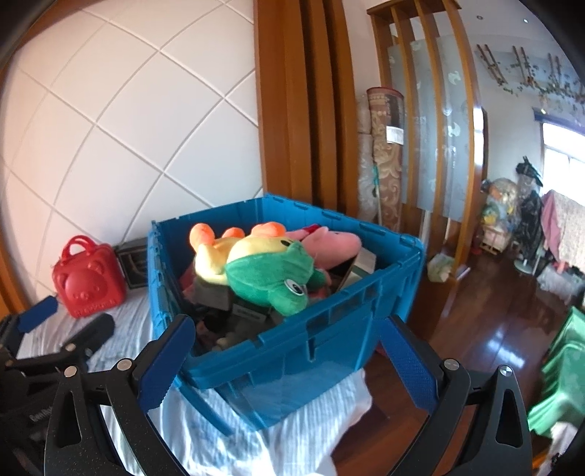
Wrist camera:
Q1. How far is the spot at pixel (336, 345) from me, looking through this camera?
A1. 29.5 centimetres.

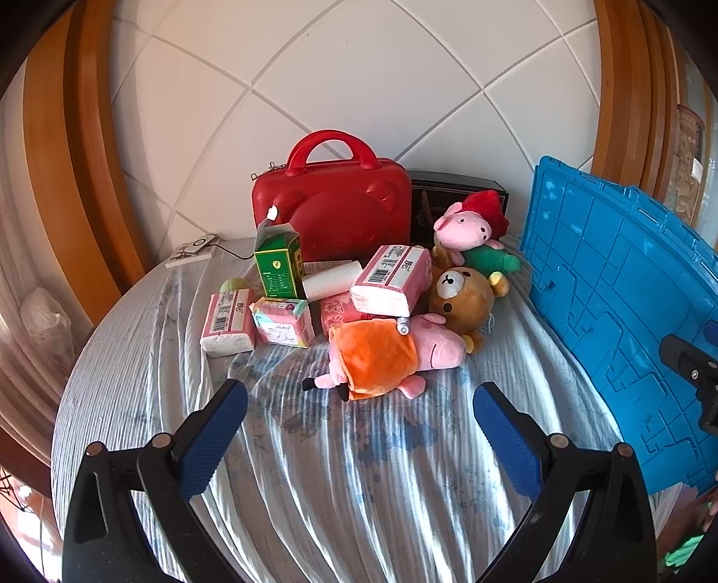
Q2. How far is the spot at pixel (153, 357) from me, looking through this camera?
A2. 39.4 centimetres.

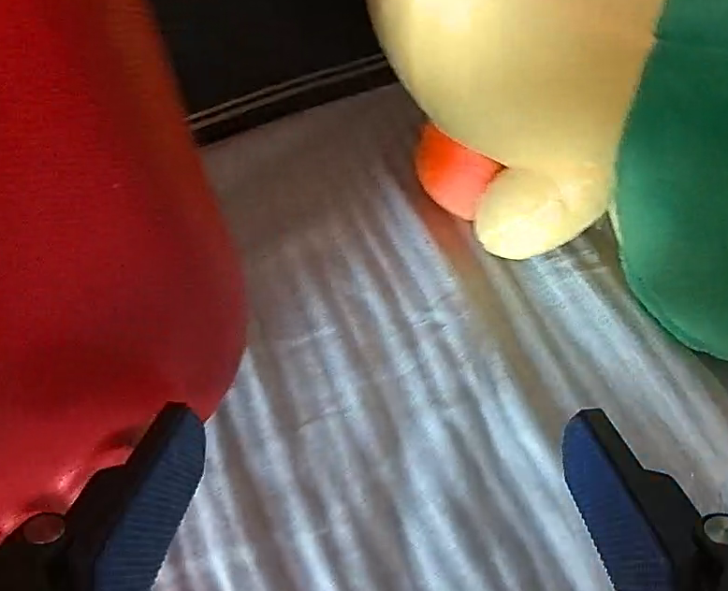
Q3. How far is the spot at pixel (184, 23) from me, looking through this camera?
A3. 17.0 centimetres.

